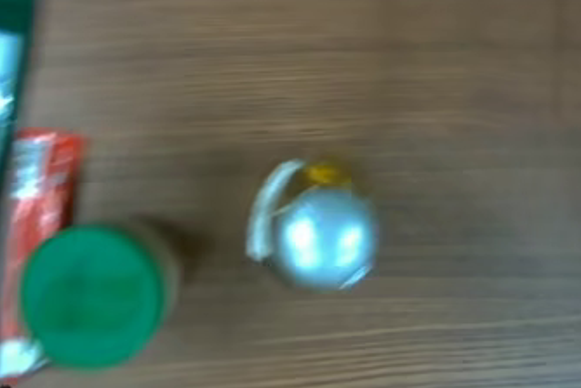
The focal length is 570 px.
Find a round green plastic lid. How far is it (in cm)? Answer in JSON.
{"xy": [93, 279], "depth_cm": 25.2}
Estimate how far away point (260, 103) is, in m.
0.336
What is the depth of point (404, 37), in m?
0.339
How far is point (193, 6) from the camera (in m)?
0.330
